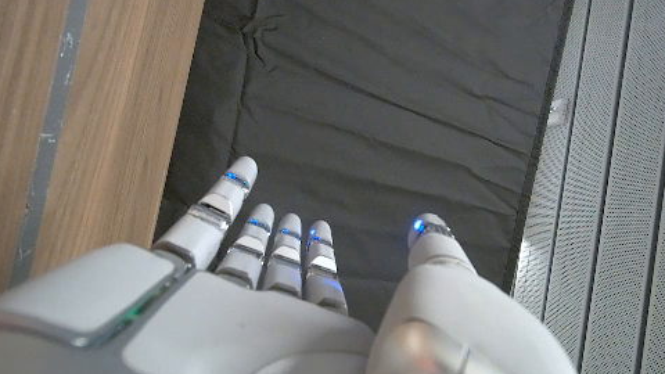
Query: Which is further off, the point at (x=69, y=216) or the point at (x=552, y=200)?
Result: point at (x=552, y=200)
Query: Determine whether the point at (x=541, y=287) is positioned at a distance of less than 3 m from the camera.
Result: Yes.
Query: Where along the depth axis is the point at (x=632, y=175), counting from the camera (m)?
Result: 1.20
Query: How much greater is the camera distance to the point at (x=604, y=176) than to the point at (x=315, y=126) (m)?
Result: 0.66
